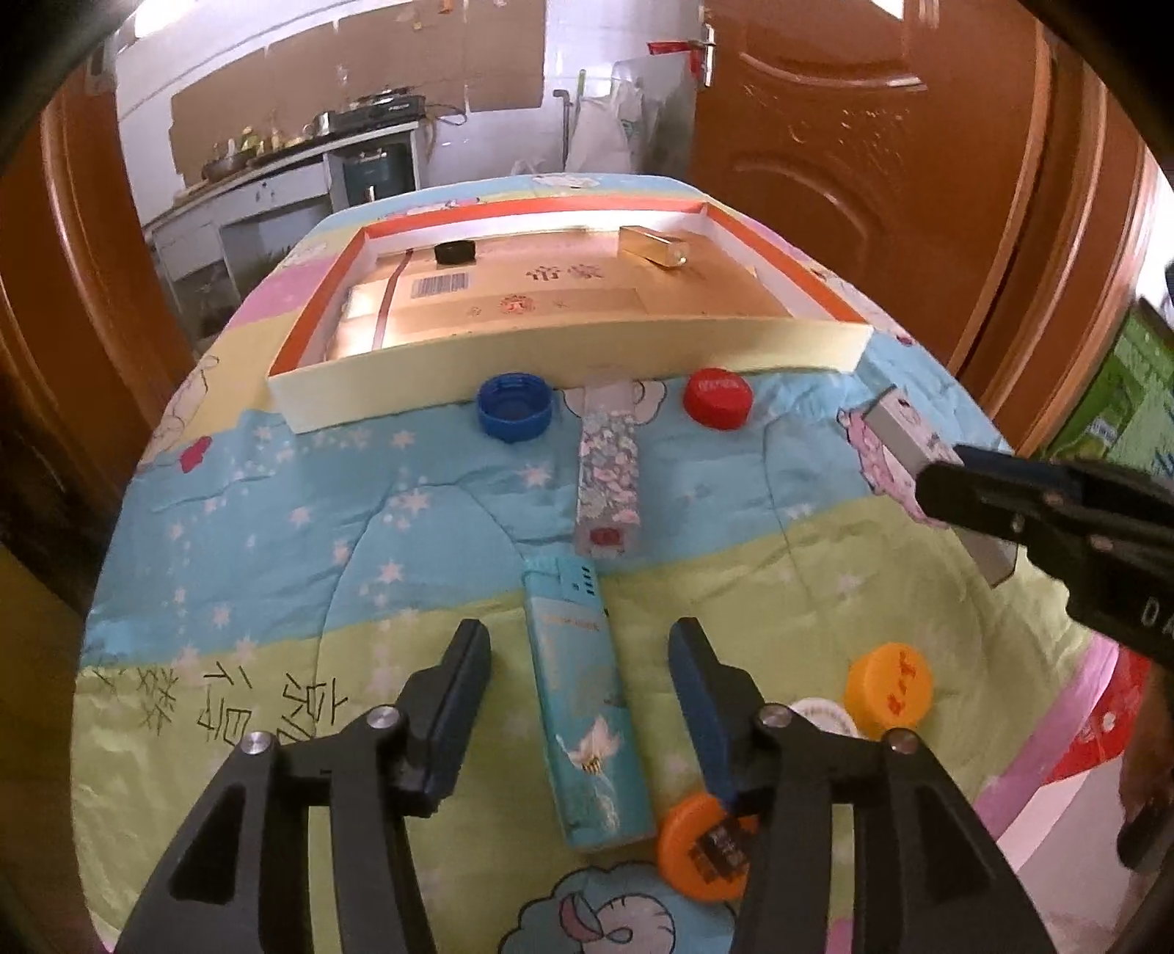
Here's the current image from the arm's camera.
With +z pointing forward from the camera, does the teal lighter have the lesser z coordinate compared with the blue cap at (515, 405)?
Yes.
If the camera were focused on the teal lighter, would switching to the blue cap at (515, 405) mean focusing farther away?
Yes.
